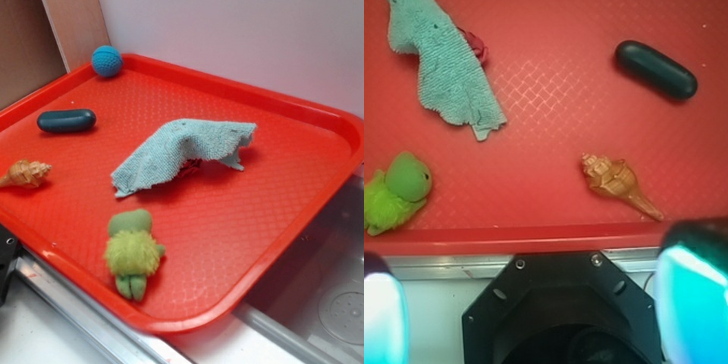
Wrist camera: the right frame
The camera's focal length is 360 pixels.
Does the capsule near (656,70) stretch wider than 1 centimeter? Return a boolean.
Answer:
True
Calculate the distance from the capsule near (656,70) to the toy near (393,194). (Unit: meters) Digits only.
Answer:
0.226
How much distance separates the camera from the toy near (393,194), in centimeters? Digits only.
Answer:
26.5
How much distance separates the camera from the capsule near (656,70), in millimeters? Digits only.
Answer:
282
